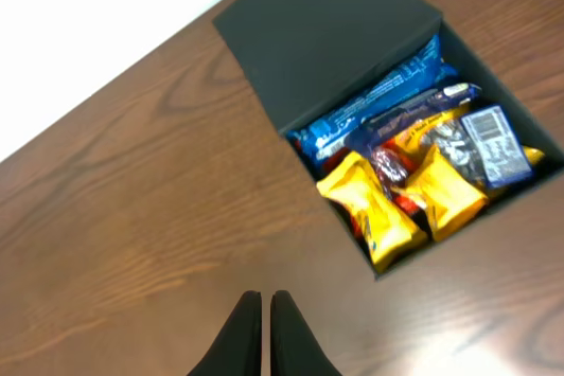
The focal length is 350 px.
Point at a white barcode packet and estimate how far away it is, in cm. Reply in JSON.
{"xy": [486, 123], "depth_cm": 33.0}
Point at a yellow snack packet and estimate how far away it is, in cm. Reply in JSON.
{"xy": [351, 185], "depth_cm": 34.7}
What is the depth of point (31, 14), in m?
0.424
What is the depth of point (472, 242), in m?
0.378
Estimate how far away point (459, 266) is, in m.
0.380
